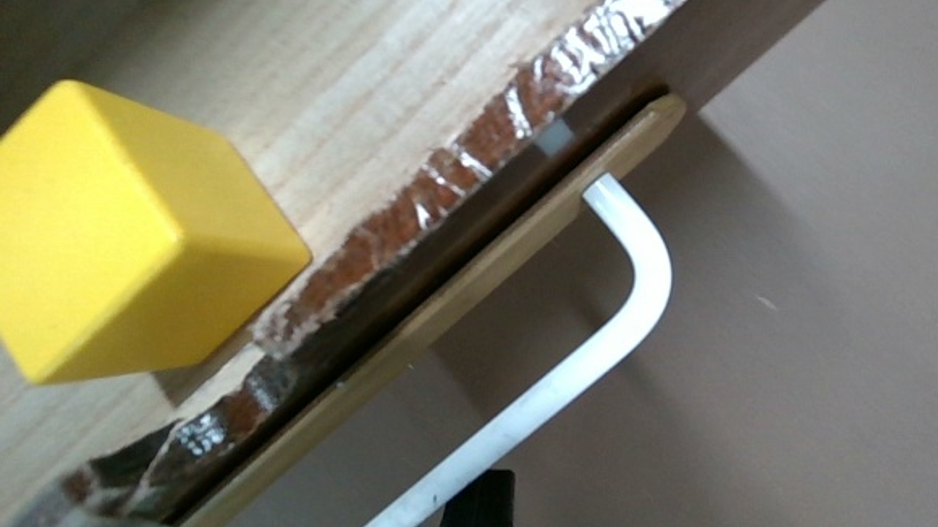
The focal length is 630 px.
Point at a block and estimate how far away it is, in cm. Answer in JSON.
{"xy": [146, 244], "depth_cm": 12.6}
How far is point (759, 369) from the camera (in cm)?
26.8
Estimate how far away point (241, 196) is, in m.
0.16
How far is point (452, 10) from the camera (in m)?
0.17
